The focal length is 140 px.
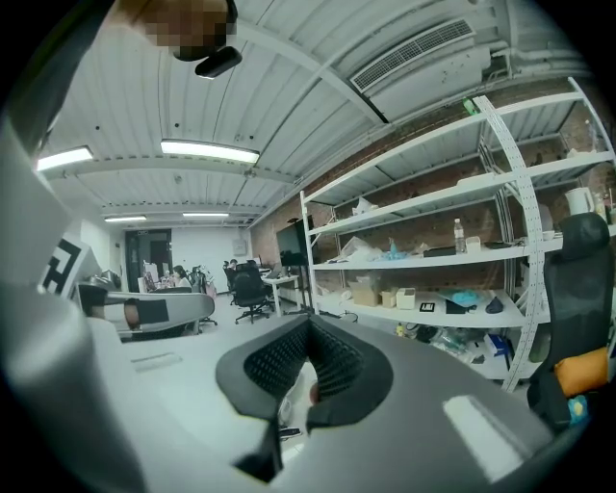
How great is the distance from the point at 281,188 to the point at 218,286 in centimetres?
386.8

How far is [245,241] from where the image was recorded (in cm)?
519.2

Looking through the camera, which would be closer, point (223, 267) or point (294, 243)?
point (294, 243)

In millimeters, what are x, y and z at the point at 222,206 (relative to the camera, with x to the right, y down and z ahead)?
(-2393, -988, 3545)

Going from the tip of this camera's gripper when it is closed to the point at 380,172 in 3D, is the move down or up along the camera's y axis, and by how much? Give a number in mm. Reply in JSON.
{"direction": "up", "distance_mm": 707}

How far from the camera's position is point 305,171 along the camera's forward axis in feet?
8.870

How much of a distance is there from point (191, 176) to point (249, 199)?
5.431 ft

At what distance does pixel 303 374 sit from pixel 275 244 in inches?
118.59

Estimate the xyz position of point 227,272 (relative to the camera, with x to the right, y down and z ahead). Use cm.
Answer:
(-210.6, 75.4, 335.4)

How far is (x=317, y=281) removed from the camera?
2.562 m

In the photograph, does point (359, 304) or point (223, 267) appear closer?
point (359, 304)

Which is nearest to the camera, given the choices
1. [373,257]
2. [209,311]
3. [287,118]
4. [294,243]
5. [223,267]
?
[209,311]

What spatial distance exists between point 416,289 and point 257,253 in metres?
4.596

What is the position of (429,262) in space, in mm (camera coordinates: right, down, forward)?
(768, 128, 766)

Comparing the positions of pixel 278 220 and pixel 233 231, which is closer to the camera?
pixel 278 220

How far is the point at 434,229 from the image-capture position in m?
1.152

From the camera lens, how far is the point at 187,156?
1.571m

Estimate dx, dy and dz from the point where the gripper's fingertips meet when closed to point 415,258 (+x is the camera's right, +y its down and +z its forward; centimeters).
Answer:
(73.9, 5.9, 76.5)

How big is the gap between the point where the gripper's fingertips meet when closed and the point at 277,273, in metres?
2.814

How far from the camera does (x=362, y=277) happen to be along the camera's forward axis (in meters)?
1.199

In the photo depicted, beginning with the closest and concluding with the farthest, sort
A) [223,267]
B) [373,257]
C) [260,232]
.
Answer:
[373,257]
[223,267]
[260,232]

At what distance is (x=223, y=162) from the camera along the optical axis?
76.36 inches

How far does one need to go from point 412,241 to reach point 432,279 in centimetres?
45.1

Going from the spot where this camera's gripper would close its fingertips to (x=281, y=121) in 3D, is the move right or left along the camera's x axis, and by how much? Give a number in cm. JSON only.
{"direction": "left", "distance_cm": 34.3}

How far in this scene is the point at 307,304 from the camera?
267.8 cm

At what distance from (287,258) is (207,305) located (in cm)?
243.6

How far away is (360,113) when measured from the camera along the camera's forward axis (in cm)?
140.1
